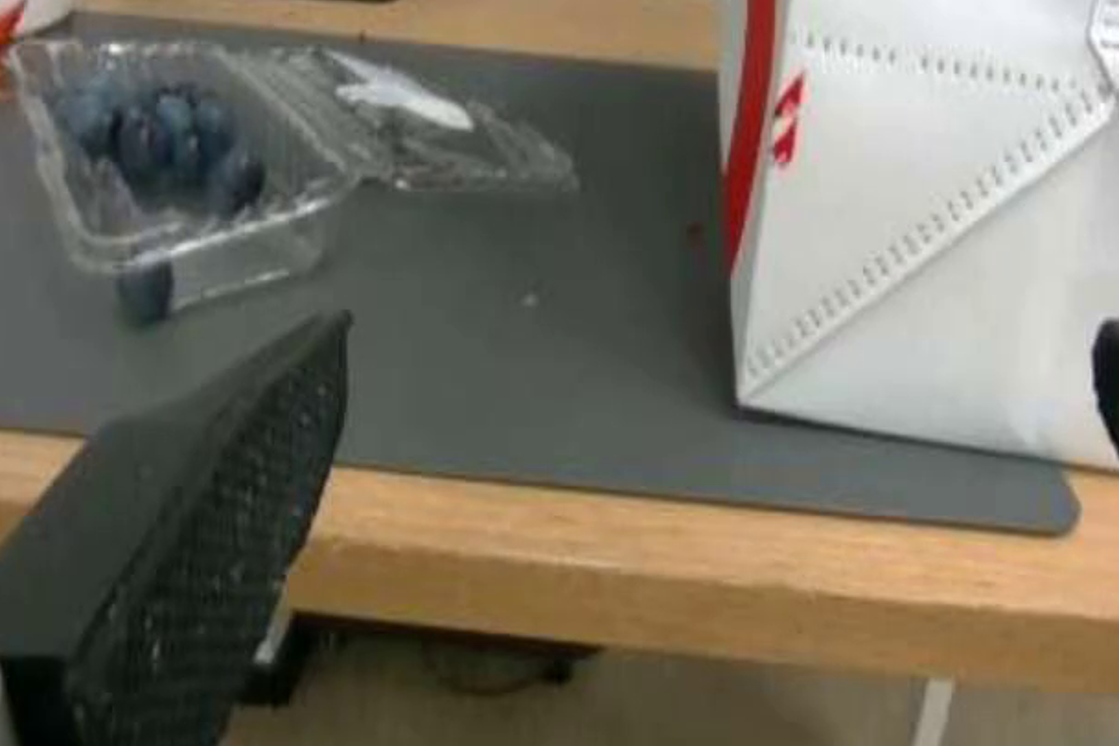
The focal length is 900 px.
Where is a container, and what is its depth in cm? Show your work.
Location: (192, 251)
Opposite edges: (48, 193), (315, 107)
Span in the image = sqrt((315 - 48)**2 + (193 - 107)**2) = 281 px
True span ~ 10.9 cm
Depth = focal length * true span / span in the image = 900 * 10.9 / 281 = 34.9 cm
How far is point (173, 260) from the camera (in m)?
0.326
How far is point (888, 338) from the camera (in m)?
0.280
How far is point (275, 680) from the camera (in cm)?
118.3
